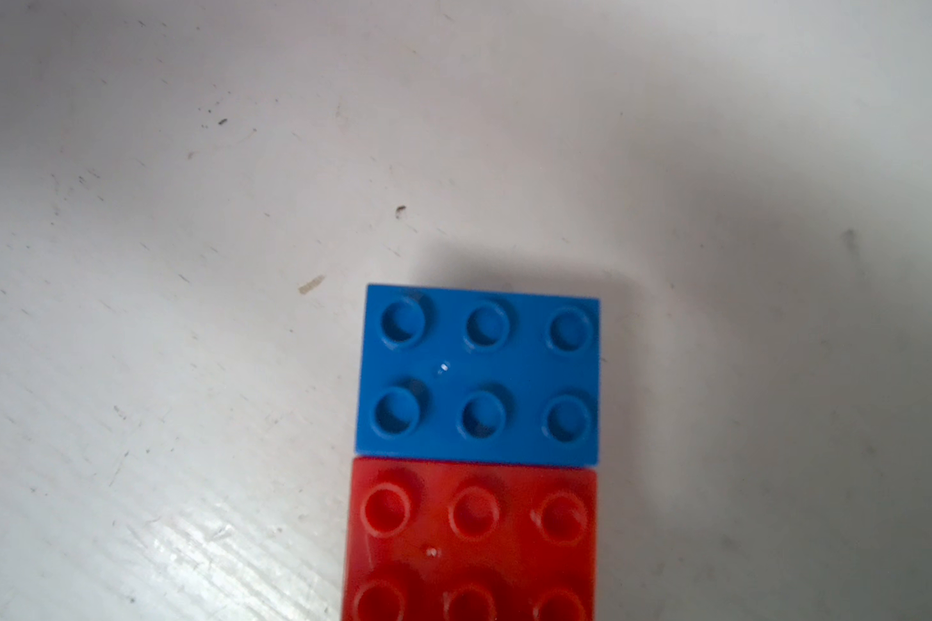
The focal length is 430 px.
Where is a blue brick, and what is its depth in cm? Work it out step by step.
Location: (478, 374)
Edge pixels: (360, 369), (599, 383)
Apparent span = √((599 - 360)² + (383 - 369)²) = 239 px
True span ≈ 4.5 cm
Distance from the camera = focal length · true span / apparent span = 430 · 4.5 / 239 = 8.1 cm
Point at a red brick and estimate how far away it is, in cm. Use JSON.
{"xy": [471, 550], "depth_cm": 7.6}
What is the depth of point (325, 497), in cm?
10.9
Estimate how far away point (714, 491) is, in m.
0.114
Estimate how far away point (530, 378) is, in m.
0.080
